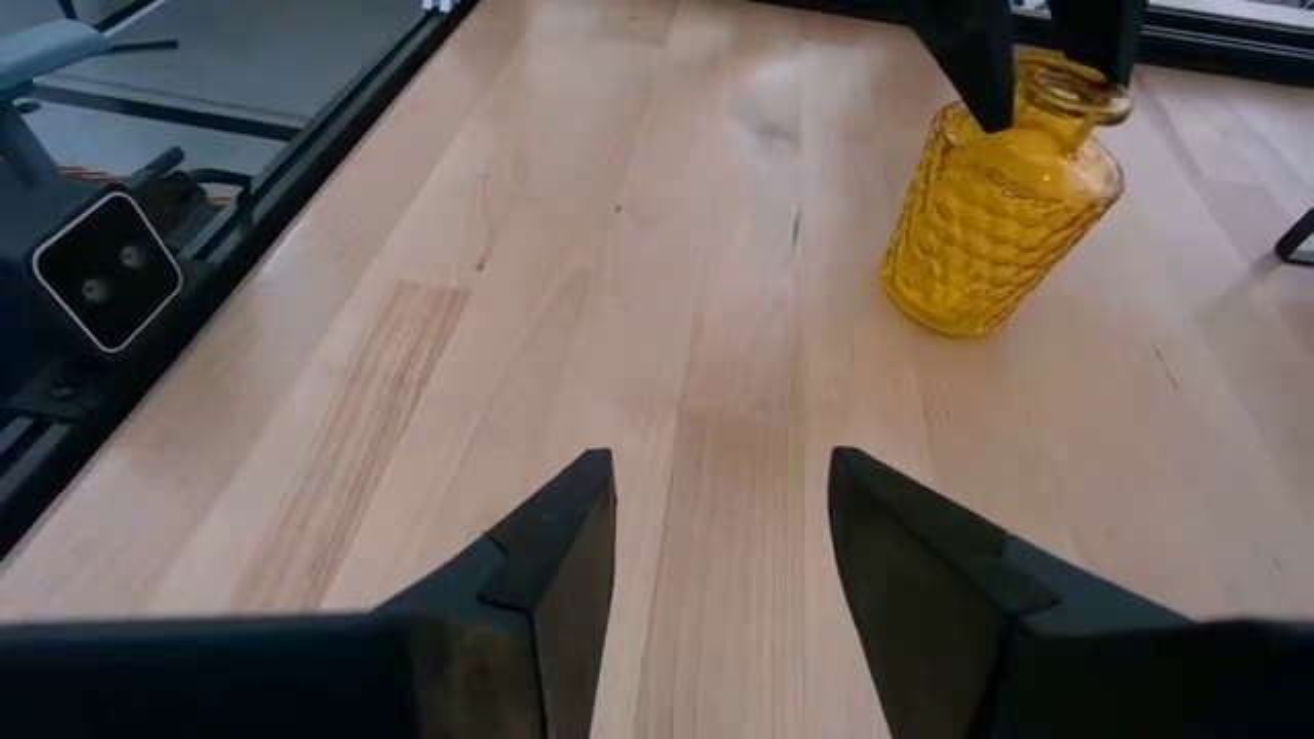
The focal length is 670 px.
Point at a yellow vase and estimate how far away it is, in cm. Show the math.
Location: (1015, 187)
Opposite edges: (932, 124), (1067, 249)
Span in pixels = √((1067 - 932)² + (249 - 124)²) = 184 px
Physical span ≈ 7.1 cm
Distance = focal length · physical span / span in pixels = 670 · 7.1 / 184 = 25.9 cm
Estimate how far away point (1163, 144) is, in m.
0.43
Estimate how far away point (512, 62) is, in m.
0.42
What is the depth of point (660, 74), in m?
0.43
